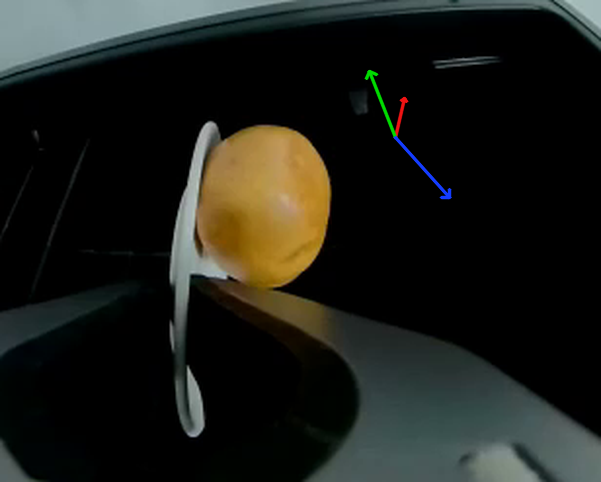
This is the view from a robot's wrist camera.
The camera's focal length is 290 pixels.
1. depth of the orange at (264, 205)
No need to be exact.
around 0.12 m
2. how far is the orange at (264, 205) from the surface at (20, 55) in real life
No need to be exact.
around 0.58 m
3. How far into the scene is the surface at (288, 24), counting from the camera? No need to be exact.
around 0.15 m
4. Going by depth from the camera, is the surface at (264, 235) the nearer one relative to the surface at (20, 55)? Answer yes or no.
yes
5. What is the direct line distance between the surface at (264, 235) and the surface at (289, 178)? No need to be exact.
around 0.03 m
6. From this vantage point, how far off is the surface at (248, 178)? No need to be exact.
around 0.12 m
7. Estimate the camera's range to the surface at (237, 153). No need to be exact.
around 0.12 m
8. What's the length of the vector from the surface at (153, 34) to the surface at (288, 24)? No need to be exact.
around 0.09 m
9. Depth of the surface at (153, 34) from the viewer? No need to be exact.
around 0.14 m
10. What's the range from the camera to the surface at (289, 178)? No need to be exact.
around 0.13 m
